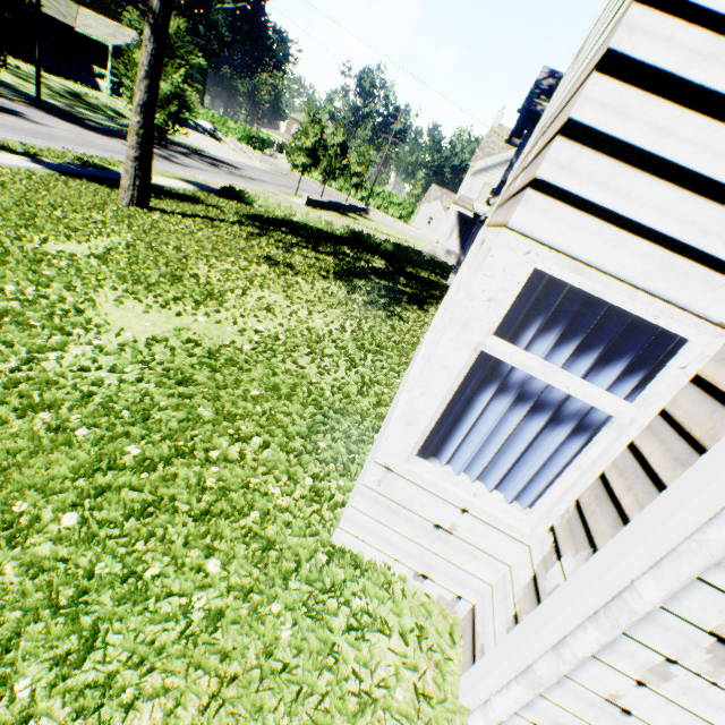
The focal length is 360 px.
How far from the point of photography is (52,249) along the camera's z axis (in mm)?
6473

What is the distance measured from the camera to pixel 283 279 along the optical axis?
8742 mm

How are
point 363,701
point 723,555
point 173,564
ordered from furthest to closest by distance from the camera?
point 173,564, point 363,701, point 723,555

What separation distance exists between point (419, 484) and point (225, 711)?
1572 millimetres

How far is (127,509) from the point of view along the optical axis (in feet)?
8.38

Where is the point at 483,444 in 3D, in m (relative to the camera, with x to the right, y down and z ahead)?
(0.86, 0.58, 2.57)

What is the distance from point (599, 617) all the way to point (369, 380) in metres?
4.02

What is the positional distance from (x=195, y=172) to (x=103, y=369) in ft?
79.4

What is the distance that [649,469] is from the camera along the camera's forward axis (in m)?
1.75

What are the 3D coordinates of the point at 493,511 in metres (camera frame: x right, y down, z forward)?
(0.86, 0.98, 2.39)

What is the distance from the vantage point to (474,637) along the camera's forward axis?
97.0 inches

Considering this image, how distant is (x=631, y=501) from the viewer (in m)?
1.76

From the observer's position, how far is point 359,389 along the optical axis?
5.14 metres

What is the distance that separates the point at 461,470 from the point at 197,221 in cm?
1263

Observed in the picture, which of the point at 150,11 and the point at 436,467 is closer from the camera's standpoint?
the point at 436,467

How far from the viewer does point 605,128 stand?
157 centimetres

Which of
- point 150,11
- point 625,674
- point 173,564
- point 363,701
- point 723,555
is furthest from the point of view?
point 150,11

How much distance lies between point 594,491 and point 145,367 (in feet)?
14.6

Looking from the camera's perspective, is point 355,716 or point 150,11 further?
point 150,11

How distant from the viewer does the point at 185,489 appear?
9.35ft

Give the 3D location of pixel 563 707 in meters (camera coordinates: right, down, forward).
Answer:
(1.14, 1.95, 2.05)

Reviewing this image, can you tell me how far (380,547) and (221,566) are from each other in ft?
3.68

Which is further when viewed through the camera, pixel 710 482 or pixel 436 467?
pixel 436 467
